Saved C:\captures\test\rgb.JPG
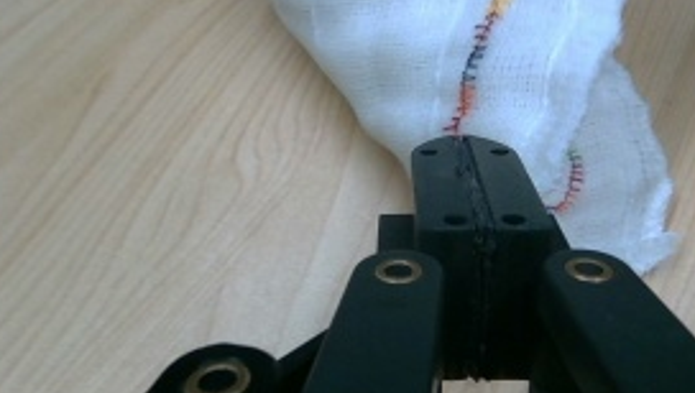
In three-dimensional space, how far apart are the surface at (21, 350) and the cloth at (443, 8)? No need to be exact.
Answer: 0.15 m
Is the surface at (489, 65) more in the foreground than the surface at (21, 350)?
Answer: yep
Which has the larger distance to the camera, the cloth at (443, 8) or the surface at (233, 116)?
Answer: the surface at (233, 116)
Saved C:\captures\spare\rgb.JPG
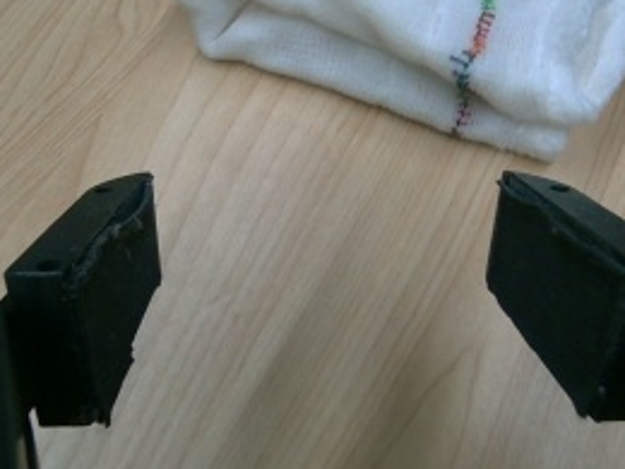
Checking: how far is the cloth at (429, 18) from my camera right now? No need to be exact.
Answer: 0.14 m
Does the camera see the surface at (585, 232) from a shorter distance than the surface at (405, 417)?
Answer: yep
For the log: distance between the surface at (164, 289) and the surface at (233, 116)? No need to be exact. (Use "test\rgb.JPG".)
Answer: 0.07 m
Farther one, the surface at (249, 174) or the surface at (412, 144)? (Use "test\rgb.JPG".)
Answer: the surface at (249, 174)
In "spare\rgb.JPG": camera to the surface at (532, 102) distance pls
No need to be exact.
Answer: 0.14 m
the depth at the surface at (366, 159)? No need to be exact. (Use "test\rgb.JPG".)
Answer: 0.19 m
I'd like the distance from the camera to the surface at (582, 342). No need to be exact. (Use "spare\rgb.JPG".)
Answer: 0.08 m
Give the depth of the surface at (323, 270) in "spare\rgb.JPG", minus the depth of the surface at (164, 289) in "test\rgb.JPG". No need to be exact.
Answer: -0.03 m
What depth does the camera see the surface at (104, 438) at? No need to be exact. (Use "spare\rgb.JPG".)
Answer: 0.13 m
